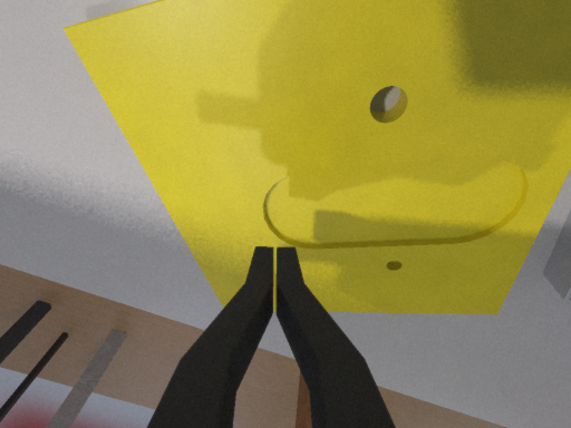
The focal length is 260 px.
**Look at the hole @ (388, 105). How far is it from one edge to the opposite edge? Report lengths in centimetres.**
1.2

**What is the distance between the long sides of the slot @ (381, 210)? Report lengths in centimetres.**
4.6

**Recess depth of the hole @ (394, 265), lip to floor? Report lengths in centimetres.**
0.4

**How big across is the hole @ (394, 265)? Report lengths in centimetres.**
0.8

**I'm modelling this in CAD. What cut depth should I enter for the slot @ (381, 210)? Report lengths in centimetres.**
0.3

